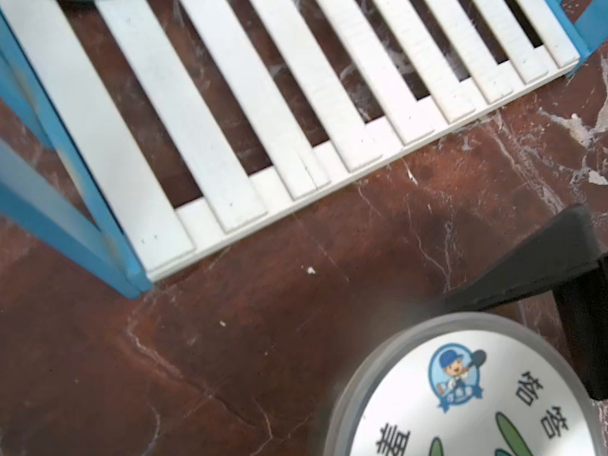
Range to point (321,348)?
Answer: Estimated at 18.7 cm.
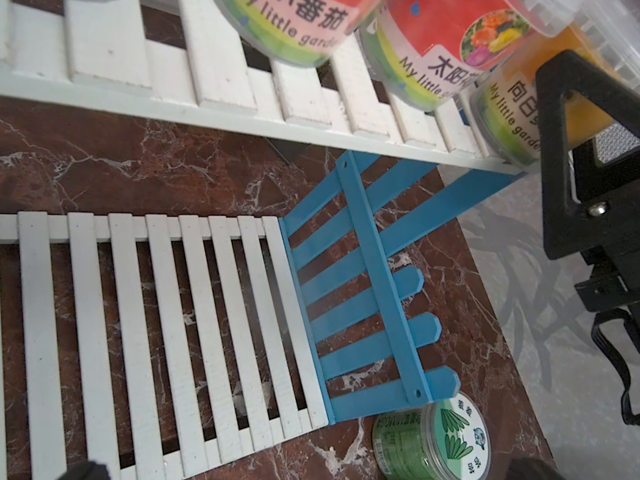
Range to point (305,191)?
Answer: Estimated at 53.7 cm.
